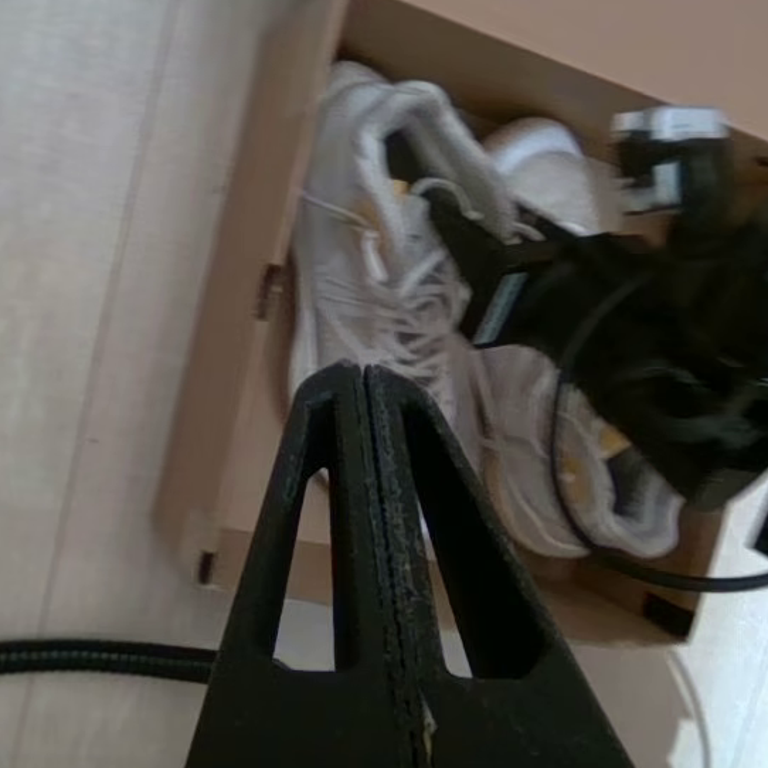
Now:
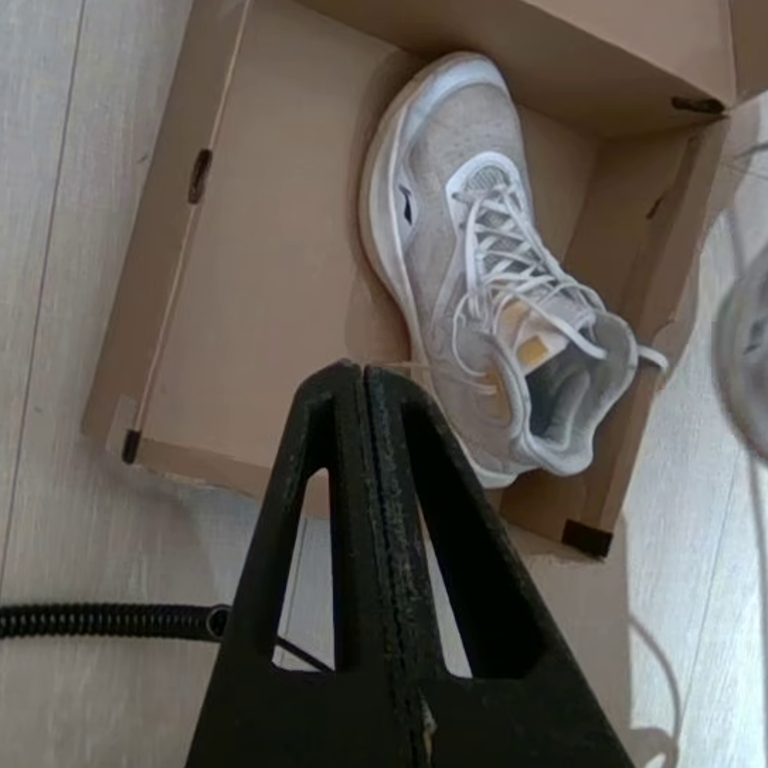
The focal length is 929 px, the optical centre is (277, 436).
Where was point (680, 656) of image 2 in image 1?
[730, 724]
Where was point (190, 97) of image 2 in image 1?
[272, 133]
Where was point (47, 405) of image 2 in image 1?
[102, 437]
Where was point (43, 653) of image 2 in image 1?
[81, 688]
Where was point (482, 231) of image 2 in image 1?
hidden
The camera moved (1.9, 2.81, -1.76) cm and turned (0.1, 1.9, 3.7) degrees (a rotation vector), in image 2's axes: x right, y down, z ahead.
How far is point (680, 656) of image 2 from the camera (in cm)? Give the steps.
Match in image 1: (730, 724)
Lens distortion: small
Corrected for the turn = (730, 724) rotated by (-0.1, -1.9, -3.7) degrees = (710, 693)
Parallax in y = 693 - 656 = 37 px
Pixels from centre = 693 - 436 = 257 px
Depth = (focal length * move down - pixels from centre * move ahead) / parallax = (929 * 2.81 - 257 * (-1.76)) / 37 = (2610.49 - (-452.32)) / 37 = 3062.81 / 37 = 82.8 cm
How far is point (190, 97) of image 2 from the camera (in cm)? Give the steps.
Match in image 1: (272, 133)
Lens distortion: small
Corrected for the turn = (272, 133) rotated by (-0.1, -1.9, -3.7) degrees = (222, 136)
Parallax in y = 136 - 97 = 39 px
Pixels from centre = 136 - 436 = -300 px
Depth = (focal length * move down - pixels from centre * move ahead) / parallax = (929 * 2.81 - (-300) * (-1.76)) / 39 = (2610.49 - 528) / 39 = 2082.49 / 39 = 53.4 cm
